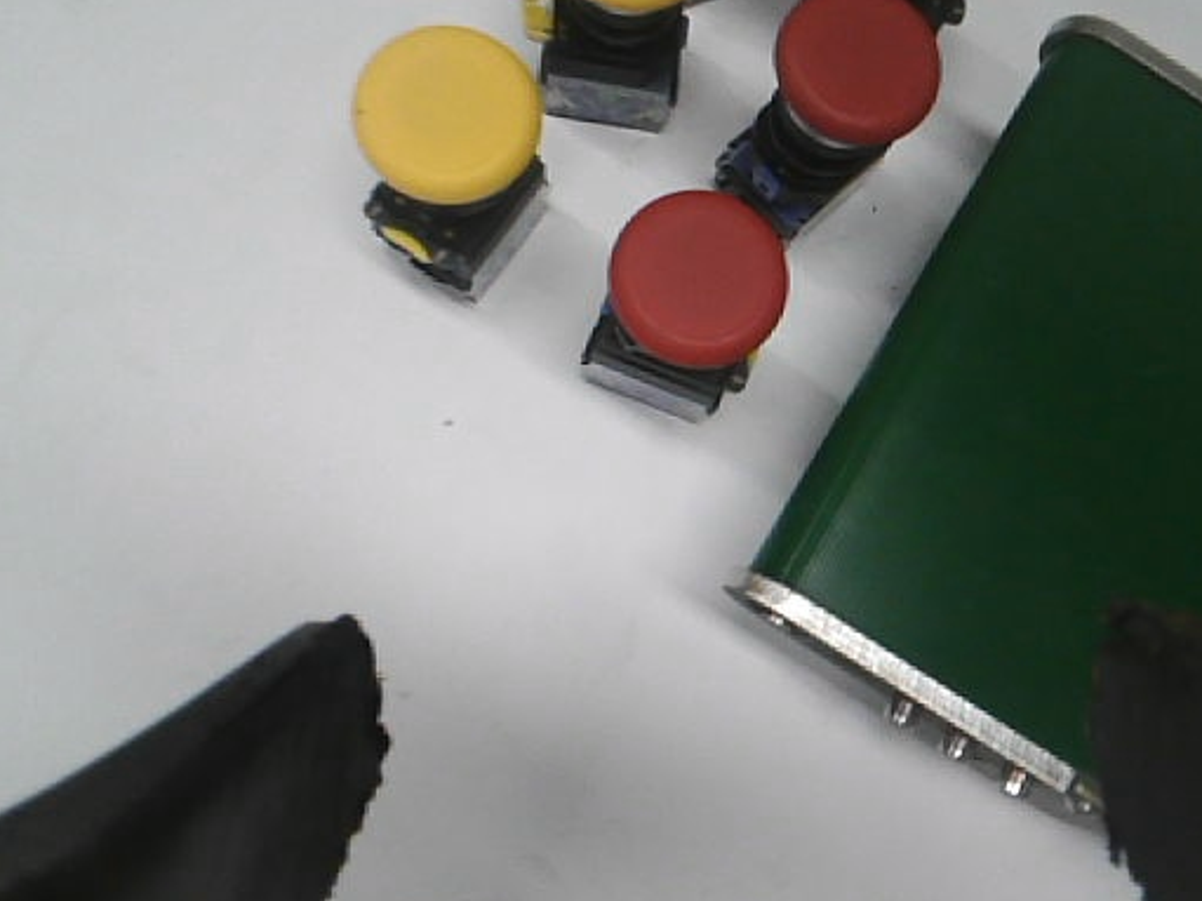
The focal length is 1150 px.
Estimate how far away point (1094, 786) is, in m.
0.24
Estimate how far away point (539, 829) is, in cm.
28.6
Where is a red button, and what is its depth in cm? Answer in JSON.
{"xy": [699, 264], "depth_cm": 24.0}
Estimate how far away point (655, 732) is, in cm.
29.5
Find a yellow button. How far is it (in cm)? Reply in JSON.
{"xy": [448, 99], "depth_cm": 23.8}
